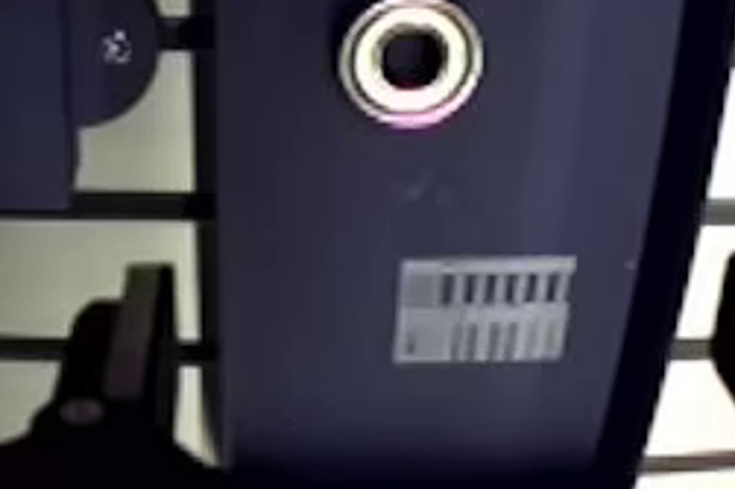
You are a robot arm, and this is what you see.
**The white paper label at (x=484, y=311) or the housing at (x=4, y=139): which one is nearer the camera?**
I'd say the housing.

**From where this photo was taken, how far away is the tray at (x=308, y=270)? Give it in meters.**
It's 0.308 m away.

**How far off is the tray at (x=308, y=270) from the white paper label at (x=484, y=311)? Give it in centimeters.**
roughly 5.3 cm

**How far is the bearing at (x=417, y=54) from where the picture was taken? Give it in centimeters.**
About 27.7 cm from the camera.

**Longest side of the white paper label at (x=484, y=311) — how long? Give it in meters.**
Around 0.051 m long.

